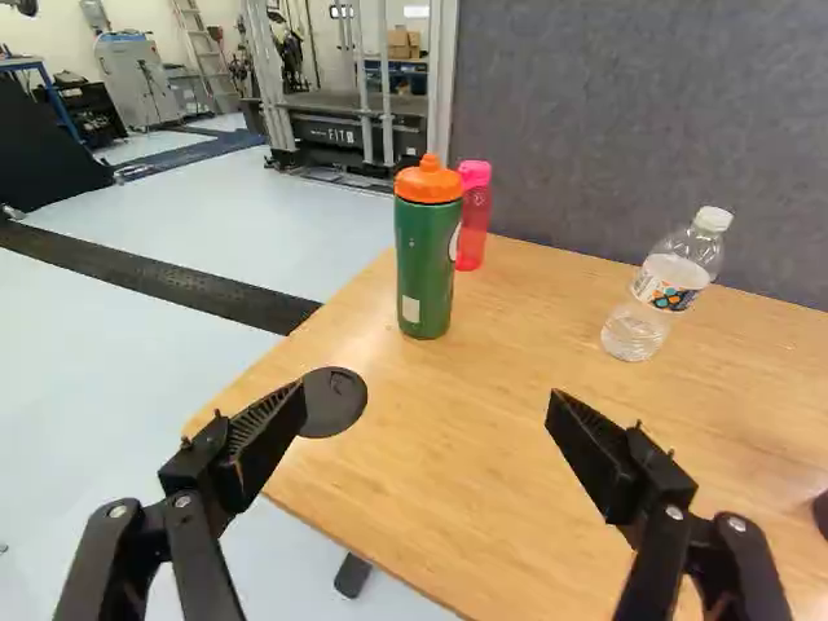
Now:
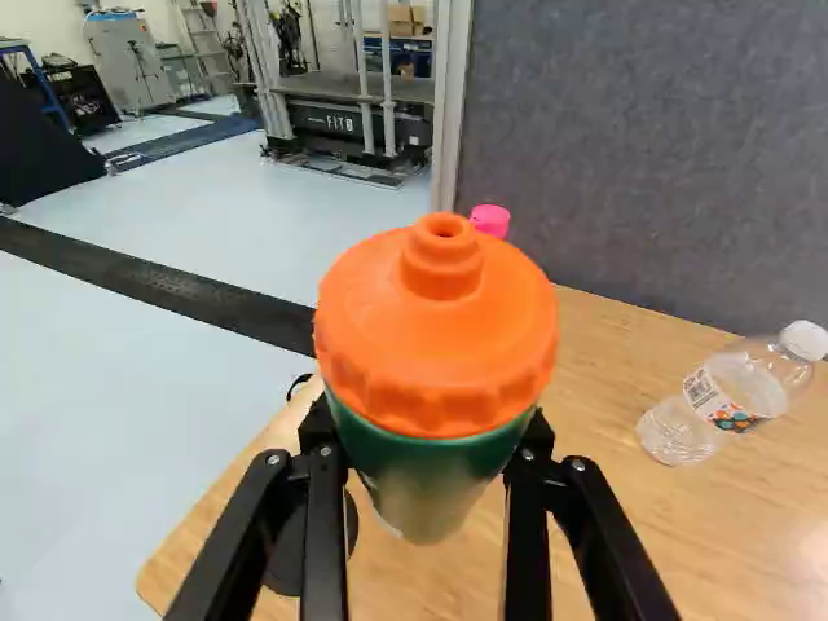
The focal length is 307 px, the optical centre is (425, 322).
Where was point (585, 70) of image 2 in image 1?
[550, 54]
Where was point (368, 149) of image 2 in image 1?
[367, 159]
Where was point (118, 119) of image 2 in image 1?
[125, 134]
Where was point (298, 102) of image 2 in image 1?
[301, 117]
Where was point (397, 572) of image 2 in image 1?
[400, 424]
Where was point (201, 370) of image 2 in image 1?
[208, 356]
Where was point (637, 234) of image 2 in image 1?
[602, 193]
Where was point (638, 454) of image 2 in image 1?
[601, 354]
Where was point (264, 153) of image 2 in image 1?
[268, 165]
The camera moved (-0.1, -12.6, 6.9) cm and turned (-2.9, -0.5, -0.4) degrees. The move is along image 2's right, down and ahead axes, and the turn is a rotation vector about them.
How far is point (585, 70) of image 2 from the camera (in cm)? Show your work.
Same point in image 1: (550, 54)
Lens distortion: small
Without the rotation = (550, 54) rotated by (2.9, 0.5, 0.4) degrees = (561, 25)
Disparity in y = 25 - 70 = -45 px
Pixels from centre = 25 - 322 = -297 px
Depth = (focal length * move down - pixels from centre * move ahead) / disparity = (307 * (-12.6) - (-297) * 6.9) / (-45) = (-3868.2 - (-2049.3)) / (-45) = -1818.9 / (-45) = 40.4 cm
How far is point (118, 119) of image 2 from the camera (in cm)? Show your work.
Same point in image 1: (125, 134)
Lens distortion: too large to triangulate
Estimated depth: about 383.8 cm
